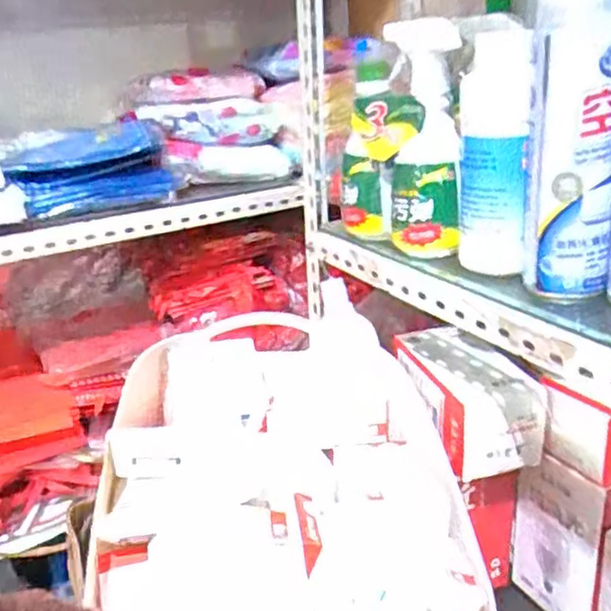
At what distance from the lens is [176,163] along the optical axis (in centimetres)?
93.5

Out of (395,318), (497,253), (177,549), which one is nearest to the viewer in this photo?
(177,549)

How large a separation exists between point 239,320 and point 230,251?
1.357ft

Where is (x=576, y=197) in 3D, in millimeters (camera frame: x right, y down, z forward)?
(194, -77, 470)

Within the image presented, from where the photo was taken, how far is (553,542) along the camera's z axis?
63.2 centimetres

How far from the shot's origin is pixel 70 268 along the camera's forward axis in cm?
112.5

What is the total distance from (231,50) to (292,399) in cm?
81.7

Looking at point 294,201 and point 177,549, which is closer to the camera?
point 177,549

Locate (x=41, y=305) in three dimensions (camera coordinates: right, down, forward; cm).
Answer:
(-45.5, 0.0, 113.7)

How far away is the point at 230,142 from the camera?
101.0 centimetres

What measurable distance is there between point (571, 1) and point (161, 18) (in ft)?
2.921

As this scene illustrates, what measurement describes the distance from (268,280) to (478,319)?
0.550 m

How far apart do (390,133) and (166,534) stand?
1.293ft

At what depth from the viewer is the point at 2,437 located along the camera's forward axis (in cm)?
84.2

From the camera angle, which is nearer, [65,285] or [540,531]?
[540,531]

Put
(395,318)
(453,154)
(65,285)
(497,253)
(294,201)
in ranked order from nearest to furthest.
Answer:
(497,253), (453,154), (395,318), (294,201), (65,285)

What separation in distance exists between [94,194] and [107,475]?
48.3cm

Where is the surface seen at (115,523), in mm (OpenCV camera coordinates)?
(-130, 149, 450)

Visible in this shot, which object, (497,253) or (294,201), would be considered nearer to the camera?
(497,253)

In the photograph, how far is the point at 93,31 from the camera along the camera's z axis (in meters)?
1.106

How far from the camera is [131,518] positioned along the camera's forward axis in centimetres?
45.4

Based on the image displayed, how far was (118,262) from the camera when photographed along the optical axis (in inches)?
45.96

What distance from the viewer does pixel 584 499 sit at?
0.596m
